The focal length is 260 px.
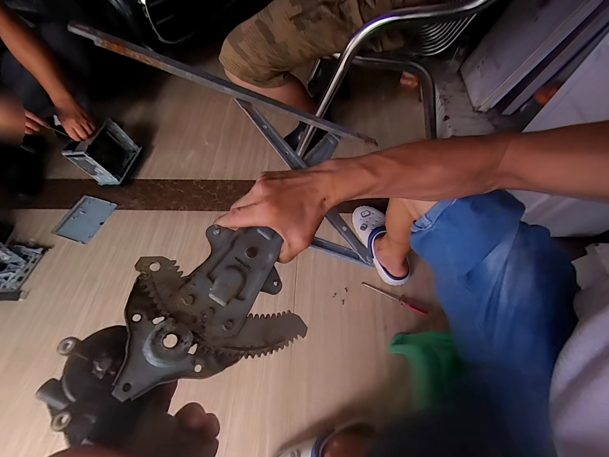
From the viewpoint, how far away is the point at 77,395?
7.65 inches

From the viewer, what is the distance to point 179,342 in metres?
0.216

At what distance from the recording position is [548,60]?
0.890m

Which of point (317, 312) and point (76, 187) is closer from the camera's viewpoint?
point (317, 312)

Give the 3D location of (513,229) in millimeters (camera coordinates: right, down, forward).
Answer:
(298, 1, 367)

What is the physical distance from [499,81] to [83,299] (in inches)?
65.53

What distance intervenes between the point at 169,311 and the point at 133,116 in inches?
60.93

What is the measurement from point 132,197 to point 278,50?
2.539 feet

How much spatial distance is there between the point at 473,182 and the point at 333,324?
58.4 centimetres

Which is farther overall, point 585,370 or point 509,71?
point 509,71

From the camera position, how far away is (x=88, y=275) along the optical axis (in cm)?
85.9

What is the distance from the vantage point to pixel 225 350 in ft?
0.767

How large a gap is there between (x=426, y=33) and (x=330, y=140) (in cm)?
51.6

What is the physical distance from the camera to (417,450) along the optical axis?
33.1cm

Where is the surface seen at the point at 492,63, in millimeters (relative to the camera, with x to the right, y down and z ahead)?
(743, -652, 1019)

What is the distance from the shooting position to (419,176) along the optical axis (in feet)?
1.033

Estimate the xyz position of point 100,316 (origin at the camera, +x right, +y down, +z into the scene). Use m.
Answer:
(-0.614, 0.267, 0.782)

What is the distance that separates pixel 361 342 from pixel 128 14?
160.1 cm

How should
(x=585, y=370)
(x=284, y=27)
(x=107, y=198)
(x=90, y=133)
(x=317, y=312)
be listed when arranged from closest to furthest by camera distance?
1. (x=585, y=370)
2. (x=284, y=27)
3. (x=317, y=312)
4. (x=90, y=133)
5. (x=107, y=198)

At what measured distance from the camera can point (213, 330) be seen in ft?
0.772

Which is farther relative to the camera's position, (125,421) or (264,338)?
(264,338)

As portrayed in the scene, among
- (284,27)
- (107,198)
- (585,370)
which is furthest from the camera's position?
(107,198)

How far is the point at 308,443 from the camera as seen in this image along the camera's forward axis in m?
0.594
